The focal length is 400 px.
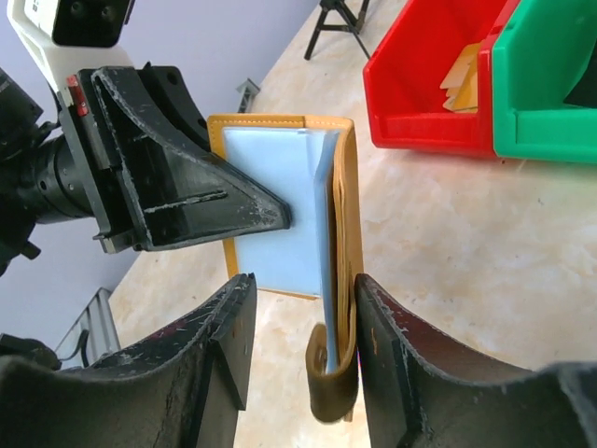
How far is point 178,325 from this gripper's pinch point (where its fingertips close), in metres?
0.061

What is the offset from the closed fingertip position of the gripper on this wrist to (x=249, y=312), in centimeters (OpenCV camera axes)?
(-1.7, 0.7, -1.9)

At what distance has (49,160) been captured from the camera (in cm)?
24.7

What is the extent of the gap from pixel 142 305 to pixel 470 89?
514 mm

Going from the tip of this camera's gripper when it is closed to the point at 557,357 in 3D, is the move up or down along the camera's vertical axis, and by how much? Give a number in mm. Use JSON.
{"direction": "down", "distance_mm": 49}

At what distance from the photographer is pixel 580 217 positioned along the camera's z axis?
232 mm

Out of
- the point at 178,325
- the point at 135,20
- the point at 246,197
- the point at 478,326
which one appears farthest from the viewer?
the point at 135,20

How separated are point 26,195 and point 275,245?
17.1cm

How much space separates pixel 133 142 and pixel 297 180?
0.089 m

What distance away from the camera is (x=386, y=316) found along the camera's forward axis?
98 millimetres

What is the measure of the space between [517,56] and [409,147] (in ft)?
0.355

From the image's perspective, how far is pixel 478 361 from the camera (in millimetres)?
72

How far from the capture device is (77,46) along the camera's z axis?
0.222 metres

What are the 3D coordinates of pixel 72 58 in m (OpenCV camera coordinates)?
(-0.120, -0.088, 0.217)

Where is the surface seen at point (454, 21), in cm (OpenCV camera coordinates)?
(14.5, -18.7, 36.7)

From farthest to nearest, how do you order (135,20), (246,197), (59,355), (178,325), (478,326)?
(59,355) → (135,20) → (478,326) → (246,197) → (178,325)

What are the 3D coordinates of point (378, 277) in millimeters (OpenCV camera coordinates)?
(63, 42, 316)

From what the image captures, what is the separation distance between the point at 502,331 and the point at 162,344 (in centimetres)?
21.1

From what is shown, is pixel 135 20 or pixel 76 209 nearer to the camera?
pixel 76 209

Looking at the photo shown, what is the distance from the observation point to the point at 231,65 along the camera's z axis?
751 millimetres

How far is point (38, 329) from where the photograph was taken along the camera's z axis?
724 mm

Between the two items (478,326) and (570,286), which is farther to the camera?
(478,326)

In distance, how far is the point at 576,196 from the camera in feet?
0.786

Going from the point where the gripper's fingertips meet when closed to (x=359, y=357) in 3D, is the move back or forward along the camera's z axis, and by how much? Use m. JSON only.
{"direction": "back", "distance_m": 0.020}

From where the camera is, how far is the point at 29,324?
0.713 meters

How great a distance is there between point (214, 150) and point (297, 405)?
0.669 ft

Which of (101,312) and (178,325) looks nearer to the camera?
(178,325)
